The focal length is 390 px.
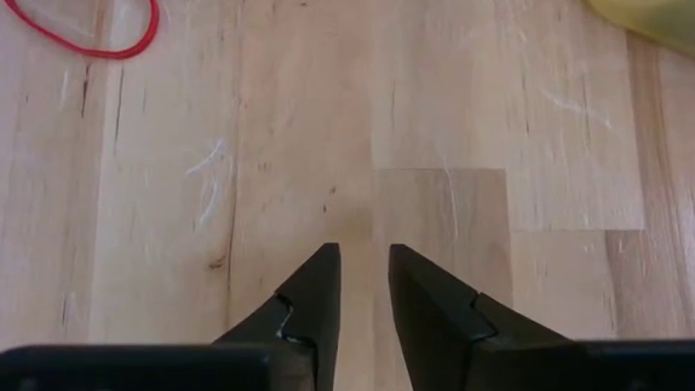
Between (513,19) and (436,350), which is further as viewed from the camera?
(513,19)

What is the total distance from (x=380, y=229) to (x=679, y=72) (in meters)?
0.11

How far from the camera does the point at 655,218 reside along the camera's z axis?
0.416 feet

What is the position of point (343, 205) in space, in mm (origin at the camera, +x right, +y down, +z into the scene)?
(-1, 3, 127)

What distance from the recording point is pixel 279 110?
0.429ft

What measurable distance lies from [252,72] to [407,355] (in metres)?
0.10

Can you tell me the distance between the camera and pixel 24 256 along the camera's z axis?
0.405 ft

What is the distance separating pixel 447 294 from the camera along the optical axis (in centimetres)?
7.8

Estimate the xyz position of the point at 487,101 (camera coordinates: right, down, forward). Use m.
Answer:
(0.046, -0.031, 0.132)

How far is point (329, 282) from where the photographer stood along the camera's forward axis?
0.08m

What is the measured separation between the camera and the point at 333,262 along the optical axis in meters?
0.09

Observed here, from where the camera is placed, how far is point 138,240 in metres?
0.12

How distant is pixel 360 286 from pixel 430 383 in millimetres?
46

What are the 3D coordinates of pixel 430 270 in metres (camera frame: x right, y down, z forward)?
(0.019, 0.017, 0.091)

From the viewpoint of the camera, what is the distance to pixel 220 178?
12.7 centimetres

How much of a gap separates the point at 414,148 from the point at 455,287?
5.9cm

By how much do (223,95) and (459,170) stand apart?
8.2cm

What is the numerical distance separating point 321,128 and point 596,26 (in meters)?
0.10

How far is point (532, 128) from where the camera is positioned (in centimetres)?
13.1

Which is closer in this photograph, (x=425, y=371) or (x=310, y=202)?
(x=425, y=371)

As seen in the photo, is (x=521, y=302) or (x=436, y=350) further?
(x=521, y=302)
